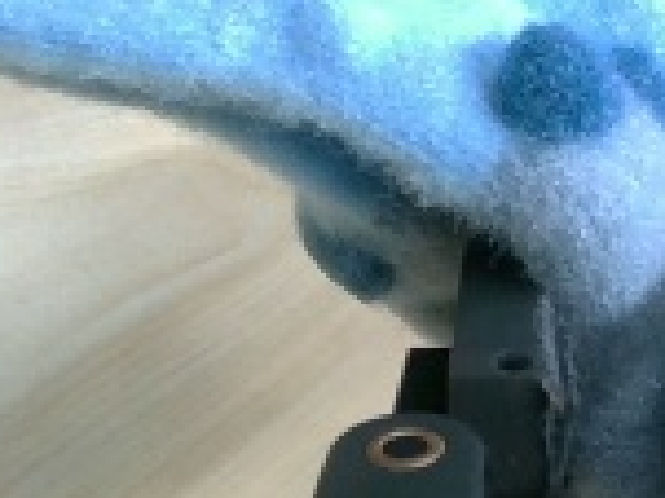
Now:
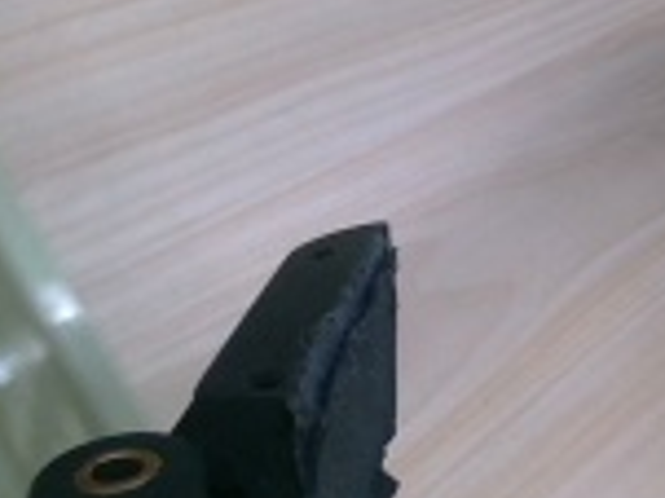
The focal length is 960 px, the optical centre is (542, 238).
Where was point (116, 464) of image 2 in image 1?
on the gripper
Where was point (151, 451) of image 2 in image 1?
on the gripper
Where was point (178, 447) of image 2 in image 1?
on the gripper
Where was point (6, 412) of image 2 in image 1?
out of view
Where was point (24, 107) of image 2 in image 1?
out of view
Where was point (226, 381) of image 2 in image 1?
on the gripper
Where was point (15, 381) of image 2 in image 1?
out of view
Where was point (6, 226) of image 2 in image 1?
out of view
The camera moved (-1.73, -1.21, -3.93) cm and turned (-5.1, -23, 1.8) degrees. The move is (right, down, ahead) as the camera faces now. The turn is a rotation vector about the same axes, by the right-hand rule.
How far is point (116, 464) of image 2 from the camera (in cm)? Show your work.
In image 1: it moves with the camera, so can't triangulate
Estimated depth: about 6.8 cm
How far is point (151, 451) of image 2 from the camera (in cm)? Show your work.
In image 1: it moves with the camera, so can't triangulate
Estimated depth: about 6.8 cm
